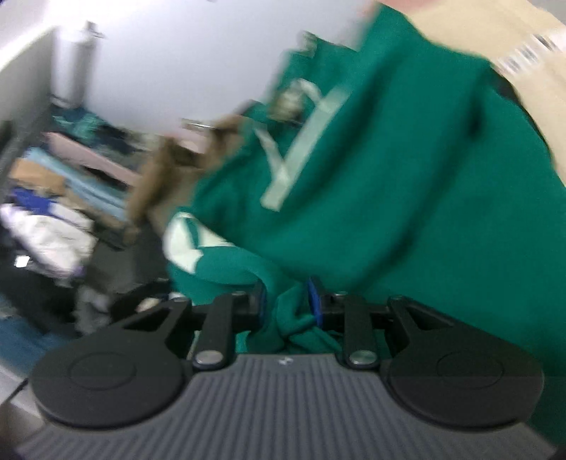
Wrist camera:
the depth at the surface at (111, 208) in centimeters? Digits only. 143
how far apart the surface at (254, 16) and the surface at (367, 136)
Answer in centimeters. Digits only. 150
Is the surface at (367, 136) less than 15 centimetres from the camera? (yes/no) no
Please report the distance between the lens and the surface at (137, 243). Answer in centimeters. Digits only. 69
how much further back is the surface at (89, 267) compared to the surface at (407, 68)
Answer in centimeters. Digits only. 131
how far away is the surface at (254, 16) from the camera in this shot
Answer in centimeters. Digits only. 119
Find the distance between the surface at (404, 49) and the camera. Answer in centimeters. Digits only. 19
